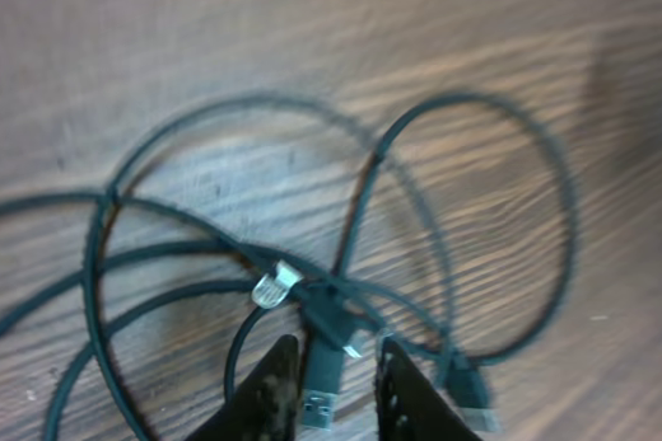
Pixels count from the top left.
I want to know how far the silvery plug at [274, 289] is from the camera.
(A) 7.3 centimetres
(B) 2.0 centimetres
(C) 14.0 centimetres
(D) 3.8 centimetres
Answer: (C)
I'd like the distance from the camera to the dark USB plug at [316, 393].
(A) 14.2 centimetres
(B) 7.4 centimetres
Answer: (A)
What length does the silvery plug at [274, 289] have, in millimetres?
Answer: 17 millimetres.
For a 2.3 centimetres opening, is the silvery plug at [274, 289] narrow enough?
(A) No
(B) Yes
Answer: (B)
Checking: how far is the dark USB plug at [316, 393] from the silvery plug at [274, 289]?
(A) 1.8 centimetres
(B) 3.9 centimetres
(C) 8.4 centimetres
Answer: (B)
